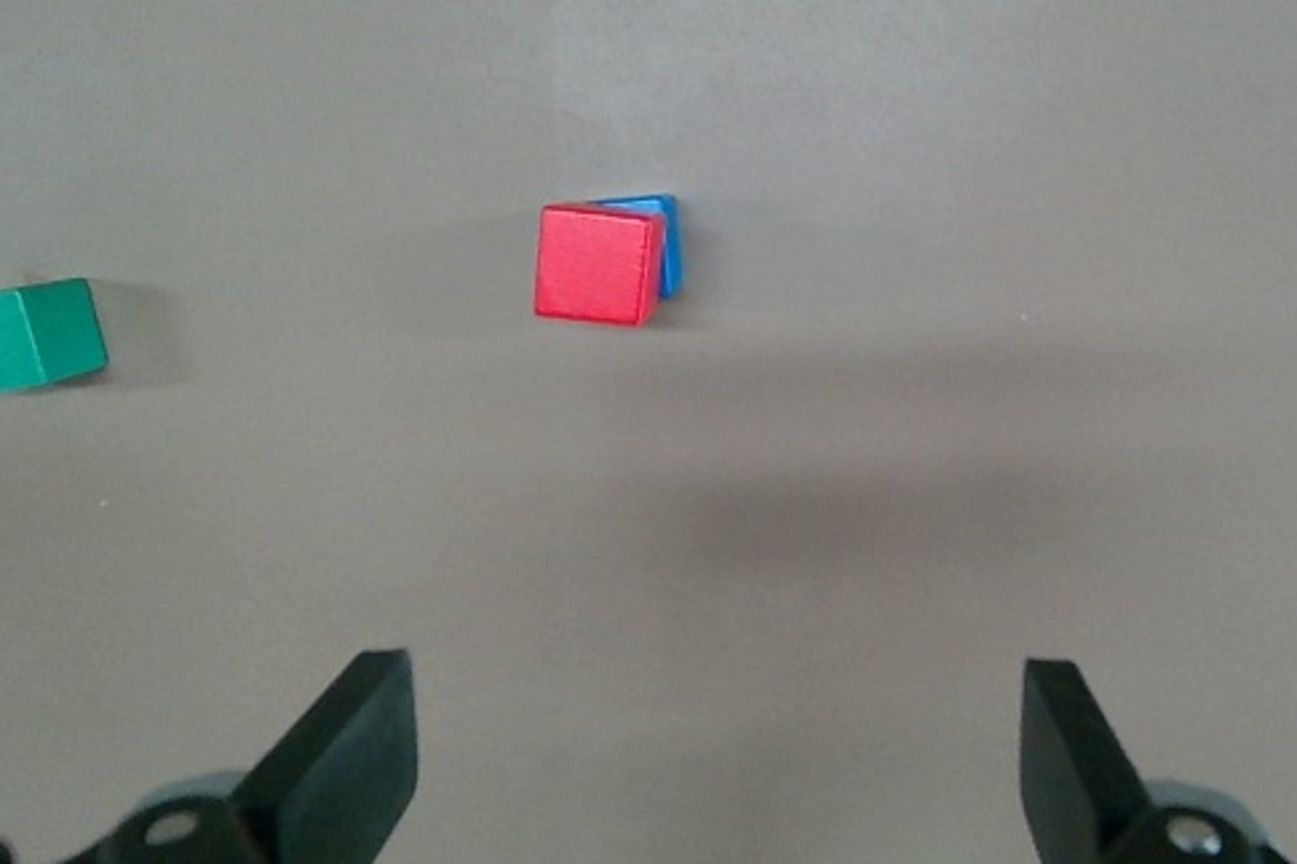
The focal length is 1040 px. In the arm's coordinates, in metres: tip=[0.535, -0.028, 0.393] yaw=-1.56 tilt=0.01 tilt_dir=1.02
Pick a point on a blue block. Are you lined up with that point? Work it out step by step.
Blue block: pixel (672, 271)
Where the gripper would land: (777, 336)
Gap right in the picture ~ -0.052 m
Gap up in the picture ~ 0.038 m
Picture right, in the arm's axes = (cos(yaw), sin(yaw)) = (cos(-1.56), sin(-1.56)) = (0.011, -1.000)
Picture up, in the arm's axes = (-sin(yaw), cos(yaw)) = (1.000, 0.011)
Move = gap right * picture right + gap up * picture up = -0.052 * (0.011, -1.000) + 0.038 * (1.000, 0.011) = (0.037, 0.052) m
Target = tip + move = (0.535, -0.028) + (0.037, 0.052) = (0.572, 0.024) m
Length of the move = sqrt(0.037**2 + 0.052**2) = 0.064 m
Lined up (within 0.02 m)? 0.064 >= 0.02, so no
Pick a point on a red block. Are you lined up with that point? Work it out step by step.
Red block: pixel (603, 252)
Where the gripper would land: (777, 336)
Gap right in the picture ~ -0.073 m
Gap up in the picture ~ 0.051 m
Picture right, in the arm's axes = (cos(yaw), sin(yaw)) = (cos(-1.56), sin(-1.56)) = (0.011, -1.000)
Picture up, in the arm's axes = (-sin(yaw), cos(yaw)) = (1.000, 0.011)
Move = gap right * picture right + gap up * picture up = -0.073 * (0.011, -1.000) + 0.051 * (1.000, 0.011) = (0.050, 0.074) m
Target = tip + move = (0.535, -0.028) + (0.050, 0.074) = (0.585, 0.046) m
Length of the move = sqrt(0.050**2 + 0.074**2) = 0.089 m
Lined up (within 0.02 m)? 0.089 >= 0.02, so no
